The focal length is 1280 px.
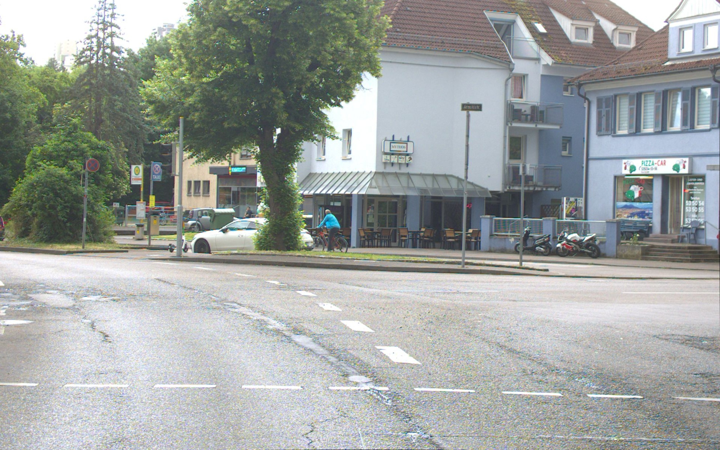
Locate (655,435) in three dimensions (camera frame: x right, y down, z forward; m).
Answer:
(2.06, 1.48, 8.89)

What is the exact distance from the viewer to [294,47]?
3625 centimetres

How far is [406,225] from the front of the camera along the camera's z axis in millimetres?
61074

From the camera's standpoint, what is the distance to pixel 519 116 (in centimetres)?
5823

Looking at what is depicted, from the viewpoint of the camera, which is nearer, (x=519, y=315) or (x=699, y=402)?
(x=699, y=402)

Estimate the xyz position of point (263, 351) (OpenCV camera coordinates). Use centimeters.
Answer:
(-95, 133, 1306)

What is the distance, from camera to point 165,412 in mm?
9247

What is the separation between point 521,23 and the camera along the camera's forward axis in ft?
205

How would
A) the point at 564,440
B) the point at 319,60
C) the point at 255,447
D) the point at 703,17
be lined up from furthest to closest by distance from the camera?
the point at 703,17
the point at 319,60
the point at 564,440
the point at 255,447

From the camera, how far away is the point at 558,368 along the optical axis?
1256cm

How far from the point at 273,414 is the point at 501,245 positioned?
143 feet

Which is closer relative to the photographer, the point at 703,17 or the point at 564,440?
the point at 564,440

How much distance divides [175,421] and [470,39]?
50584 mm

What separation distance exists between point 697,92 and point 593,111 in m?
12.5

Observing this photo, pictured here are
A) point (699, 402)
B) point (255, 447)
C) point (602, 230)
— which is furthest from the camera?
point (602, 230)

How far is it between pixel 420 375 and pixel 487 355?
2.00 meters

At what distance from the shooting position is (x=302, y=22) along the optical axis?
1343 inches

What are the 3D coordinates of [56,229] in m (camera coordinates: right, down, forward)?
(-10.28, 0.31, 43.83)

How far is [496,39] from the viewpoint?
5942 centimetres

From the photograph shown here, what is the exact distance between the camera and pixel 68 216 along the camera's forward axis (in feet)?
142

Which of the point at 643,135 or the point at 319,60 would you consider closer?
the point at 319,60

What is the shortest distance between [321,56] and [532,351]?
2146 cm

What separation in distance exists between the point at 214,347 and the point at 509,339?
12.3 feet
